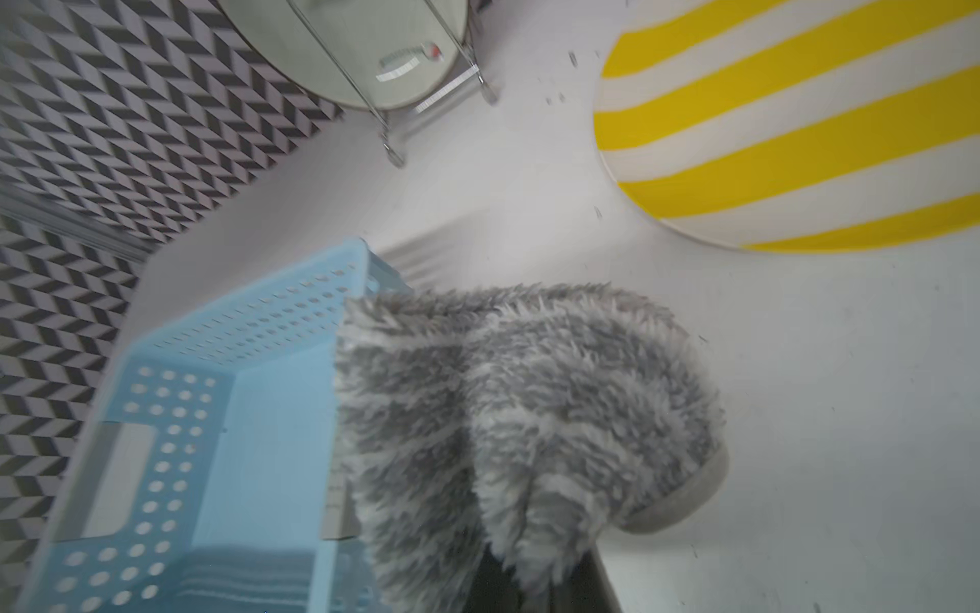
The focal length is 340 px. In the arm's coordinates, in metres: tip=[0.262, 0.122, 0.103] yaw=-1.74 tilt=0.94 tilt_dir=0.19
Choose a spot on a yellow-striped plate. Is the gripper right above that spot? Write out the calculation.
Yellow-striped plate: at (795, 133)
Spot straight below the gripper: (593, 494)
Error right in the picture ≈ 0.127 m
Error up in the picture ≈ 0.174 m
Picture right, in the arm's axes = (cos(yaw), sin(yaw)) = (cos(-1.74), sin(-1.74)) = (-0.168, -0.986)
Picture up, in the arm's axes = (-sin(yaw), cos(yaw)) = (0.986, -0.168)
Move = error right * picture right + error up * picture up = 0.127 * (-0.168, -0.986) + 0.174 * (0.986, -0.168) = (0.150, -0.154) m
New position = tip + move = (0.262, 0.122) + (0.150, -0.154) = (0.412, -0.032) m
Distance to move = sqrt(0.150^2 + (-0.154)^2) = 0.215 m
Lined up (within 0.02 m)? 0.215 >= 0.02, so no
